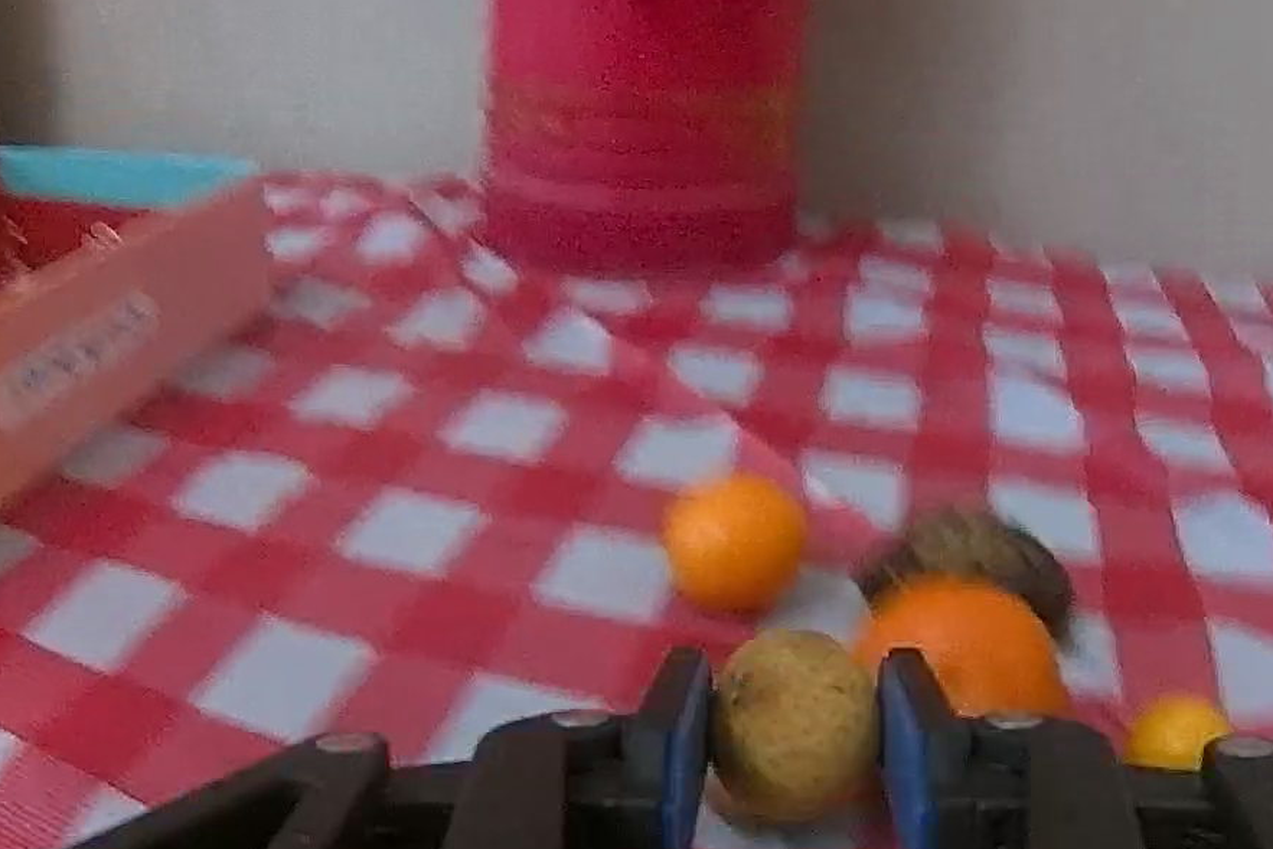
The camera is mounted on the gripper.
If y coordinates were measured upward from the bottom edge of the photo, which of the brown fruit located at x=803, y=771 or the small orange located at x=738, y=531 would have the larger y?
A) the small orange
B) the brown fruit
A
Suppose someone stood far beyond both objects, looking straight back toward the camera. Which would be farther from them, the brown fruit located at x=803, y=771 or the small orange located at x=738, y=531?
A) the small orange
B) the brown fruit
B
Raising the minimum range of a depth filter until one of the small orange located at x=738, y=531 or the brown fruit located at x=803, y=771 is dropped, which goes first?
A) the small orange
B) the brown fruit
B
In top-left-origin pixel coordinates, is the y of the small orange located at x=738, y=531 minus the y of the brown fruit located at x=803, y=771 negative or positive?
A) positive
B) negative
B
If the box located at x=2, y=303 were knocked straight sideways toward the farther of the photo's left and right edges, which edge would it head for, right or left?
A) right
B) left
A
